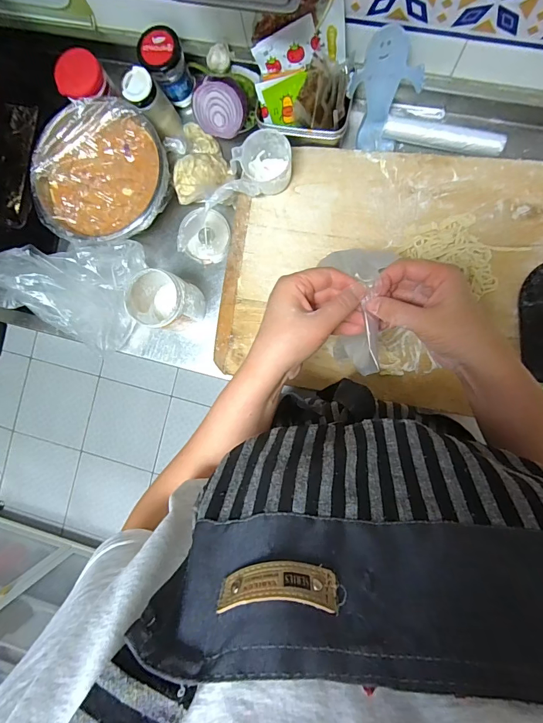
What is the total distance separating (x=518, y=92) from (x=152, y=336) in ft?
2.176

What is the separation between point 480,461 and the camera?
0.240 m

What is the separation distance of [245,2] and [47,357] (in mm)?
1453

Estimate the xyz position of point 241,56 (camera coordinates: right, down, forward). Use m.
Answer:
(-0.046, -0.471, 0.581)

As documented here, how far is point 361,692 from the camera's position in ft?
0.485

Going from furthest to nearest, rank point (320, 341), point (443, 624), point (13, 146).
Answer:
point (13, 146) > point (320, 341) > point (443, 624)

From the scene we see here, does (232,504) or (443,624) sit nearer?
(443,624)

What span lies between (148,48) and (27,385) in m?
1.405

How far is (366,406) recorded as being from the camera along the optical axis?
373 mm

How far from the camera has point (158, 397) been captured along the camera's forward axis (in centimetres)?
145.6

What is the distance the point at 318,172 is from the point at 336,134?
0.055m

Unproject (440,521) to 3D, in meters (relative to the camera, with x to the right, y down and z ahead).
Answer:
(0.092, 0.087, 0.205)

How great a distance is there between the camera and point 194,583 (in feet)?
0.611

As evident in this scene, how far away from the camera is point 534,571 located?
0.578 ft

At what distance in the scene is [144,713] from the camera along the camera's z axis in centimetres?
13.9

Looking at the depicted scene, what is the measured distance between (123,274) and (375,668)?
1.839ft

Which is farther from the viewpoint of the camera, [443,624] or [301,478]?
[301,478]

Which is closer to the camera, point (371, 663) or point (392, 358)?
point (371, 663)

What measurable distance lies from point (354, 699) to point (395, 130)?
0.645 metres

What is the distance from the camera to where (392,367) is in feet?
1.832

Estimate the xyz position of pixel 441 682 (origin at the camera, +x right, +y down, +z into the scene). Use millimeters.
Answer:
(65, 122, 144)

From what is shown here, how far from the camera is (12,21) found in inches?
22.81

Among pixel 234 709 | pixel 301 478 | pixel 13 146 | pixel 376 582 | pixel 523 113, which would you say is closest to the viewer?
pixel 234 709
